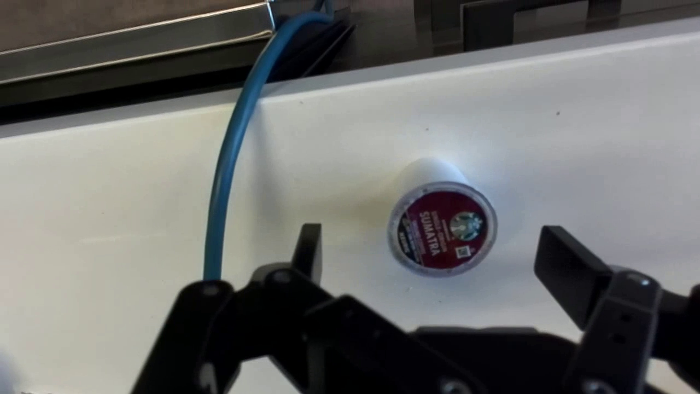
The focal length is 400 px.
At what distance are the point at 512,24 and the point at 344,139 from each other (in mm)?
175

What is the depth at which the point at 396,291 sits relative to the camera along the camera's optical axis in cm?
25.8

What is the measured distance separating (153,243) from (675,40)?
29.8cm

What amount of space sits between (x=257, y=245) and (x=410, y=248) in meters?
0.105

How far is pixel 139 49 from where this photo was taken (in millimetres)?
252

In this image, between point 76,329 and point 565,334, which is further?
point 76,329

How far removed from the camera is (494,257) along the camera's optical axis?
24.1cm

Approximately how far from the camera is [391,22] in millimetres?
753

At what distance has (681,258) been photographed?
0.233m

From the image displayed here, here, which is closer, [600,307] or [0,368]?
[600,307]

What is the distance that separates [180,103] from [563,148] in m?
0.209

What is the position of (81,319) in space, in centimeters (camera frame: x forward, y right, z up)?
(28.7, -19.4, -8.7)

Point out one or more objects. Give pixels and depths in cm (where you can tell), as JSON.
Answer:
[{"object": "blue cable", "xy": [227, 158]}, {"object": "capsule", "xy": [442, 230], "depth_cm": 18.2}]

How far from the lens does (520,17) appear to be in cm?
30.6

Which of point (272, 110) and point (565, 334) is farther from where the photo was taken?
point (565, 334)

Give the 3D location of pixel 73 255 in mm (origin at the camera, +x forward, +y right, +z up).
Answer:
(261, -182, -37)

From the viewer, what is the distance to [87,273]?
26.7 centimetres

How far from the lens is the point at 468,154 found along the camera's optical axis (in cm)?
21.2
